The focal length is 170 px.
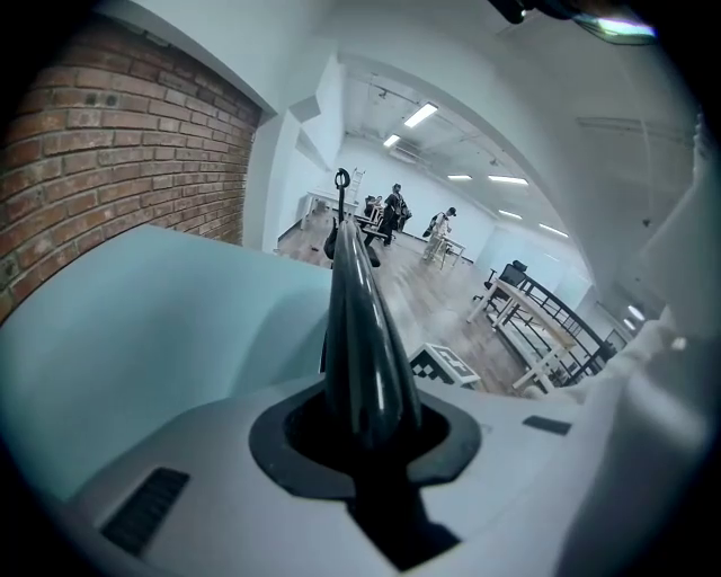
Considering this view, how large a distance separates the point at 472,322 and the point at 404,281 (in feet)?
4.499

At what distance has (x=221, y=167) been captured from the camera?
30.14 inches

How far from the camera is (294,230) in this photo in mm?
3291

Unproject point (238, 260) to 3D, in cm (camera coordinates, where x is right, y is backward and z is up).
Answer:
(-36.3, -43.9, 7.9)

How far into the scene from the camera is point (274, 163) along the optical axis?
111.5 centimetres

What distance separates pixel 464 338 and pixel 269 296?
240.4 cm

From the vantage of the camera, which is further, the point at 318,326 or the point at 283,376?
the point at 318,326

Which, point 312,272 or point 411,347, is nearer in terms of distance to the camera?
point 312,272

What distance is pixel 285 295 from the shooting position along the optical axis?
40.8 centimetres

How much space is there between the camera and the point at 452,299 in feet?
10.000

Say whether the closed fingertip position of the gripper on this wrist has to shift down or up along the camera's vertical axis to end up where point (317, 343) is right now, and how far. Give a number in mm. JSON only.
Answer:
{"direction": "down", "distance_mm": 60}

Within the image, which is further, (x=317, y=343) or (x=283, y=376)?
(x=317, y=343)

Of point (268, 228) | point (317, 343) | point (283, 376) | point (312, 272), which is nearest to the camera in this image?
point (283, 376)

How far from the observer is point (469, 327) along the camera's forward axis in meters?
2.353

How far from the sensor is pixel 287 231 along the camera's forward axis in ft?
10.004

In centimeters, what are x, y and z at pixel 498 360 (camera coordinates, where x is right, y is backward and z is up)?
(188.4, -185.7, -99.5)

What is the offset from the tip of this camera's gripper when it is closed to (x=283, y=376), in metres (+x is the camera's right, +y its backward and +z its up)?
(-0.138, -0.142, -0.097)

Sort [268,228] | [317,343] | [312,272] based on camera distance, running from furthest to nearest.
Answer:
[268,228], [312,272], [317,343]

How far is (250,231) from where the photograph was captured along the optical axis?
1.364 meters

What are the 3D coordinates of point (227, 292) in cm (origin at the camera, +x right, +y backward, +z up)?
(-31.2, -33.8, -1.1)

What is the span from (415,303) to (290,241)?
2254 mm

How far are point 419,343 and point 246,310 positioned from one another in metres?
1.667

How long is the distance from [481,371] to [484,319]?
1667mm

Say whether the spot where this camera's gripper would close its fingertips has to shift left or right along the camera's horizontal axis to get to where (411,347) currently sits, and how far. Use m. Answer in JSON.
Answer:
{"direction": "right", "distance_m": 0.487}

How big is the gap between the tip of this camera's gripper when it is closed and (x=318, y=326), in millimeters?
282

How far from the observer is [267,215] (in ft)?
4.464

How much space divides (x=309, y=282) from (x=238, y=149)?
48.94 inches
